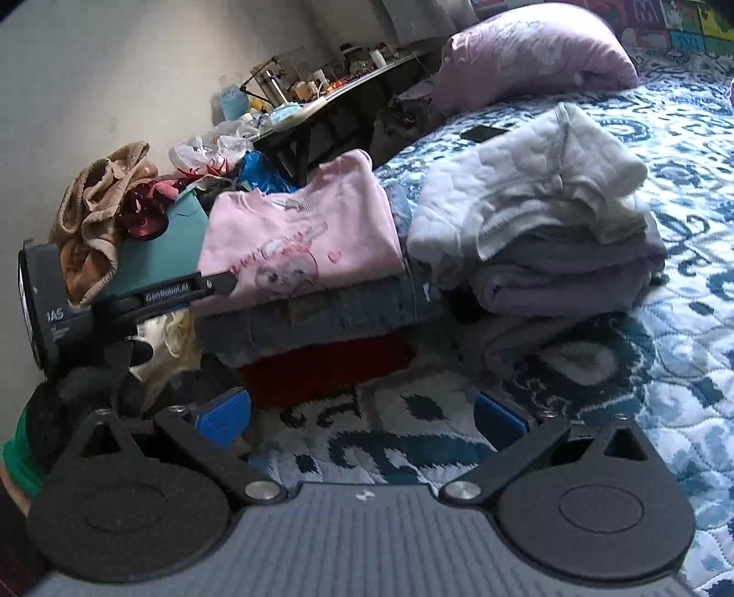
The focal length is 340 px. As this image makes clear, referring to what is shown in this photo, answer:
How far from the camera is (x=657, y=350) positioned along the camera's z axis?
0.217m

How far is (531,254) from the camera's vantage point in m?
0.249

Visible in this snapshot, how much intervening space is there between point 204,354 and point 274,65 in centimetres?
149.7

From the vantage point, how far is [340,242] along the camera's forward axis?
28.9cm

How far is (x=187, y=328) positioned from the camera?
0.326 m

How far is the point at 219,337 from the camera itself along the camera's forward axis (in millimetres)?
321

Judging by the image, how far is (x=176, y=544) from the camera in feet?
0.125

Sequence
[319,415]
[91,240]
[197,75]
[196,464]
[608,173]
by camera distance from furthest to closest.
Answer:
[197,75], [91,240], [319,415], [608,173], [196,464]

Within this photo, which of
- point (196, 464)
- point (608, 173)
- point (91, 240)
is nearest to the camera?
point (196, 464)

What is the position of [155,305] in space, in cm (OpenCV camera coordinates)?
(-13.8, -0.4, 19.9)

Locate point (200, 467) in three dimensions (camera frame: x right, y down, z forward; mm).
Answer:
(-36, 34, 64)

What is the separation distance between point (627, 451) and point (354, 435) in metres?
0.274

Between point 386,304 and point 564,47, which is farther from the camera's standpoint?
point 564,47

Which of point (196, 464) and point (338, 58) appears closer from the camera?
point (196, 464)

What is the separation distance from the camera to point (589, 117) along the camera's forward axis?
0.227 metres

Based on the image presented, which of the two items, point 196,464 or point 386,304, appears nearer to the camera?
point 196,464

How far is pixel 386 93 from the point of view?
58.88 inches

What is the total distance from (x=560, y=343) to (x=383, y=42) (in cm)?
165.5

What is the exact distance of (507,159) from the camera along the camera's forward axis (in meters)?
0.267

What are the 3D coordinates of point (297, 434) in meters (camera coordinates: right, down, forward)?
(-0.069, 0.130, 0.343)

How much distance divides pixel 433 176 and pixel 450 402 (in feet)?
0.679

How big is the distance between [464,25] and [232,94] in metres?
1.034

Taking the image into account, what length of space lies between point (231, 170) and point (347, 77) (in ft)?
2.406
